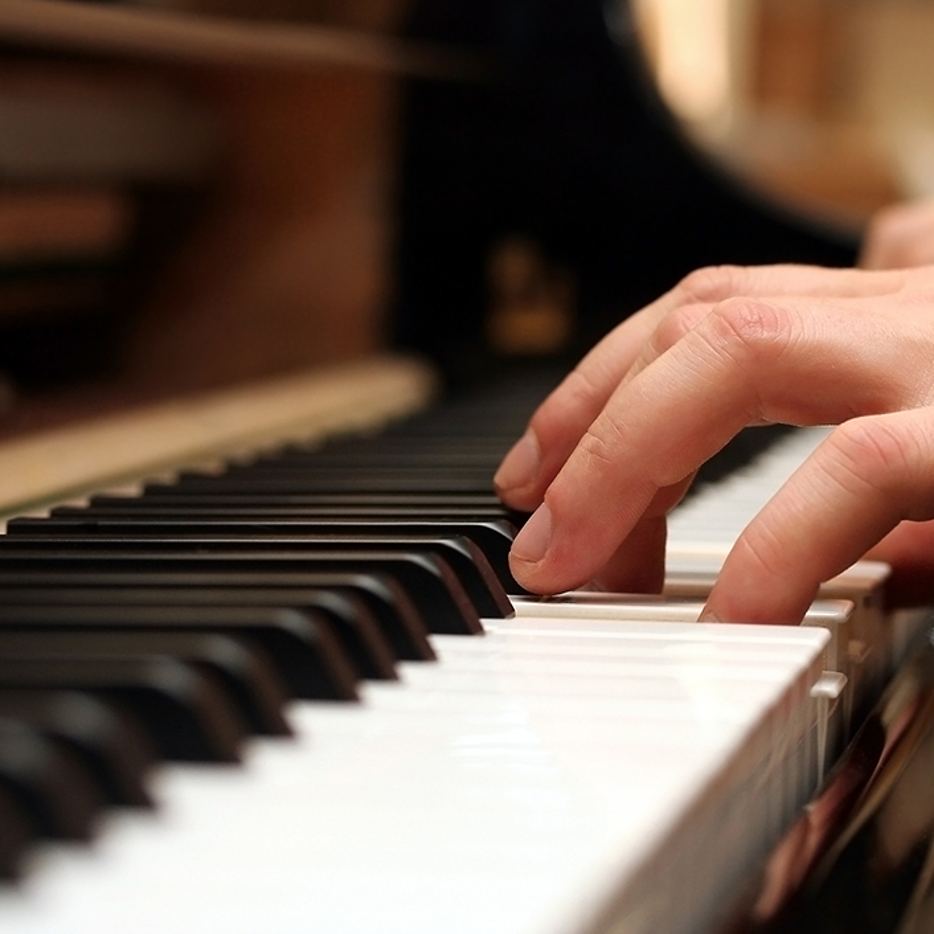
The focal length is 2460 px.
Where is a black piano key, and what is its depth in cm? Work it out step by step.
Position in the image: (302, 500)
Opposite edges: (87, 500), (508, 512)
Span in the image = √((508 − 87)² + (512 − 500)²) = 421 px
Physical span ≈ 8.8 cm
Distance from the camera = focal length × physical span ÷ span in the image = 2460 × 8.8 ÷ 421 = 51.4 cm
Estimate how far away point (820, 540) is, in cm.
43.2
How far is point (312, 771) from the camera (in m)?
0.35
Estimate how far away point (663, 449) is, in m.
0.45
